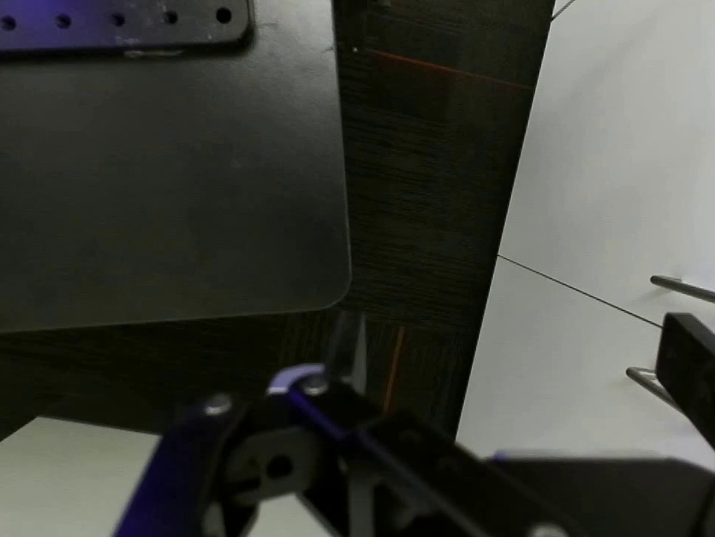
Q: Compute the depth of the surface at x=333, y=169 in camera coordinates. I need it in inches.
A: 12.7 in
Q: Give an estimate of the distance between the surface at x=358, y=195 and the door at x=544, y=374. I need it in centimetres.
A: 64.2 cm
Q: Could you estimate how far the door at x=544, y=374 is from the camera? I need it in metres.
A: 0.684 m
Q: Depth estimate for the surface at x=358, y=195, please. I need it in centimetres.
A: 120.2 cm
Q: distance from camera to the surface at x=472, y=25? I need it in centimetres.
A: 115.0 cm
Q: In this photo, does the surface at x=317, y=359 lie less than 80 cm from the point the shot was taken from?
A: No
